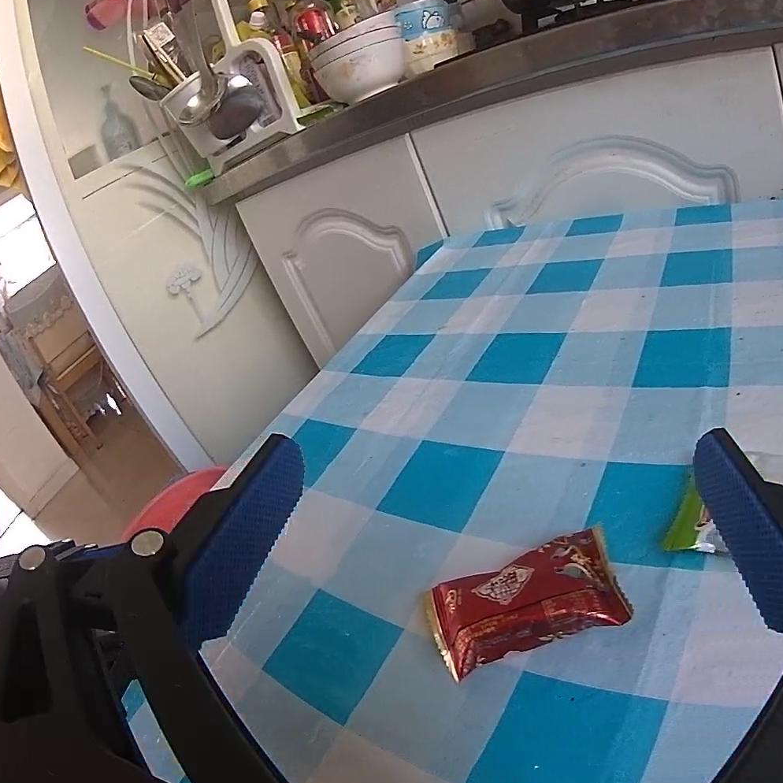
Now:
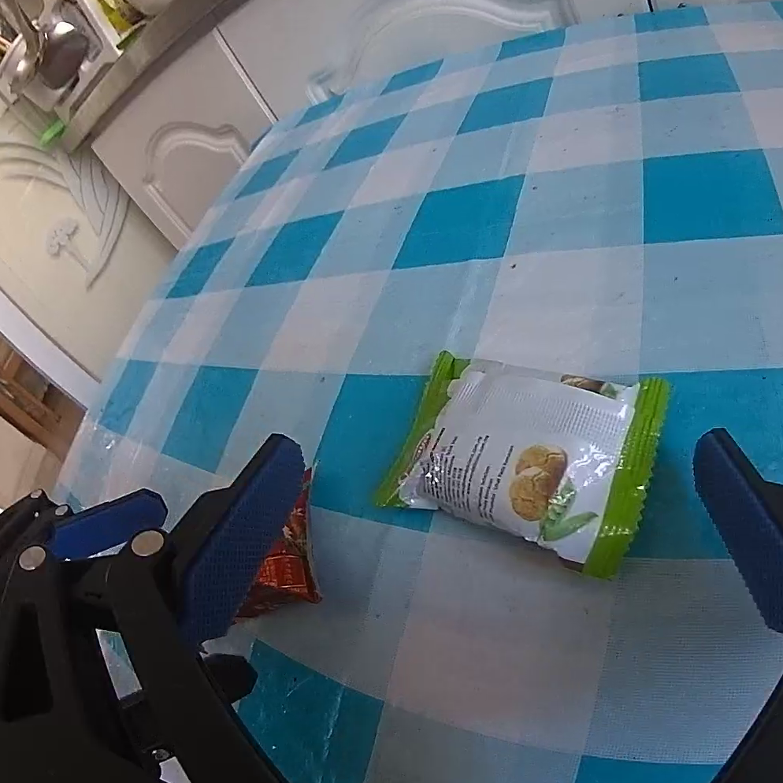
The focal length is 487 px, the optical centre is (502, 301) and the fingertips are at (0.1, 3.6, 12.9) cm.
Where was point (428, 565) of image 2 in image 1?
[704, 595]
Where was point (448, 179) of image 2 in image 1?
[664, 322]
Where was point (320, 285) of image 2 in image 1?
[559, 391]
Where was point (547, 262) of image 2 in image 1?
[764, 392]
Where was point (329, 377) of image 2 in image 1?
[590, 463]
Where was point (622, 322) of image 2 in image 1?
out of view
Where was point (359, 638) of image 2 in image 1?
[645, 655]
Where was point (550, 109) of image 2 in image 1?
[737, 277]
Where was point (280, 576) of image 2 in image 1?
[589, 605]
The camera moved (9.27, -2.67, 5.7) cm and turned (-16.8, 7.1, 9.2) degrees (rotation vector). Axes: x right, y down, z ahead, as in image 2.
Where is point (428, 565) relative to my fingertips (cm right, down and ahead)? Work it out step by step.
Match in image 1: (704, 595)
Lens distortion: too large to triangulate
Depth ≈ 12.7 cm
Right of the camera ≈ -2.2 cm
Down from the camera ≈ 7.8 cm
Offset = (right, down, depth) - fingertips = (-2.2, 7.8, 12.7) - (0.1, 3.6, 12.9) = (-2.3, 4.2, -0.2) cm
Is that point where the fingertips would close? no
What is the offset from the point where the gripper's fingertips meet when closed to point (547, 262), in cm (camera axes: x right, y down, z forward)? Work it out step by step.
Match in image 1: (764, 392)
Lens distortion: too large to triangulate
Depth ≈ 18.9 cm
Right of the camera = (x - centre x) · depth / focal length = (547 - 502) · 18.9 / 487 = 1.7 cm
Down from the camera = (y - centre y) · depth / focal length = (262 - 301) · 18.9 / 487 = -1.5 cm
Offset = (right, down, depth) - fingertips = (1.7, -1.5, 18.9) - (0.1, 3.6, 12.9) = (1.6, -5.1, 6.0) cm
Is that point where the fingertips would close? no
